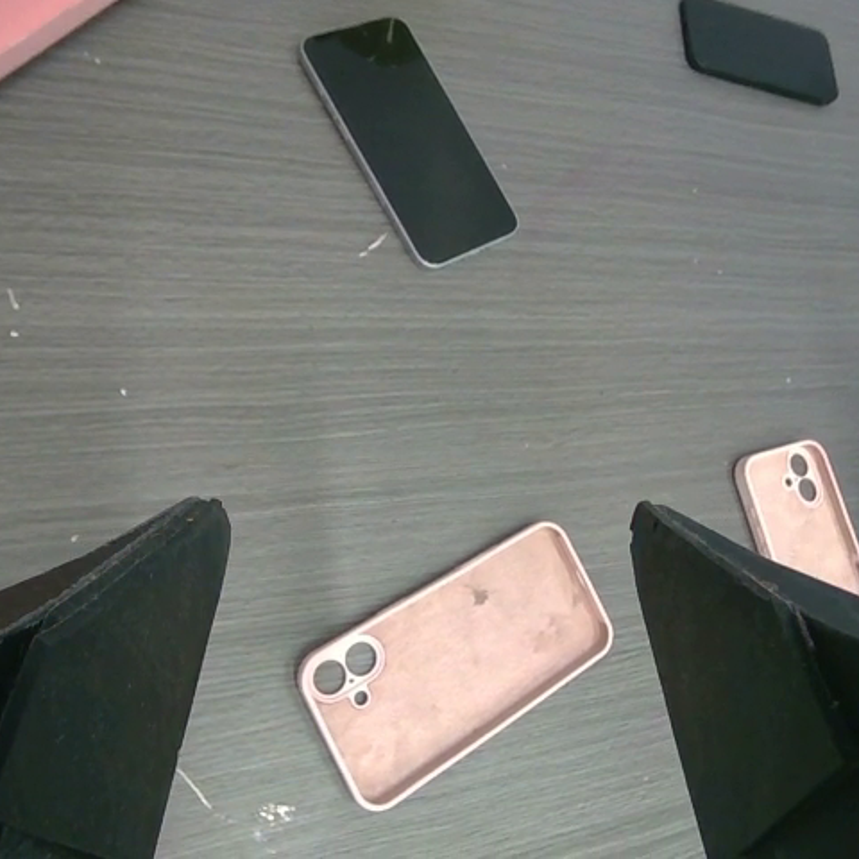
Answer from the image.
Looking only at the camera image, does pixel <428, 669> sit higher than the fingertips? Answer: no
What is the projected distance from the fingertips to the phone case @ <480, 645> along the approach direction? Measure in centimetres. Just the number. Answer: 7.0
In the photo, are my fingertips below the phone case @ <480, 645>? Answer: no
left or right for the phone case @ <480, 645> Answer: right
